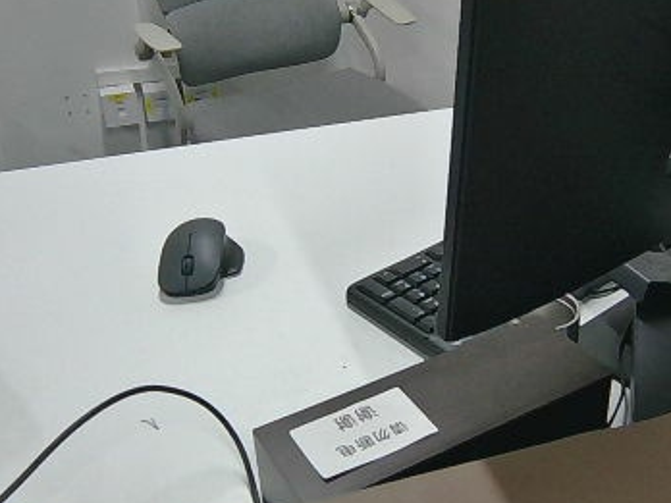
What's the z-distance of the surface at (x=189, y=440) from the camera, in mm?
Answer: Approximately 656 mm.
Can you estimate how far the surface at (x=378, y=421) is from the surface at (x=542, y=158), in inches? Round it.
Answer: About 8 in, straight-line.
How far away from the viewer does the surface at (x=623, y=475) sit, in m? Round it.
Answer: 0.46 m, roughly.
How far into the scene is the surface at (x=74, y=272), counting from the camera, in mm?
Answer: I'd say 857 mm.
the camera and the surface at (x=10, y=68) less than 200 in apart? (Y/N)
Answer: Y
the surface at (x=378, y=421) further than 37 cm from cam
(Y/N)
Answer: Y
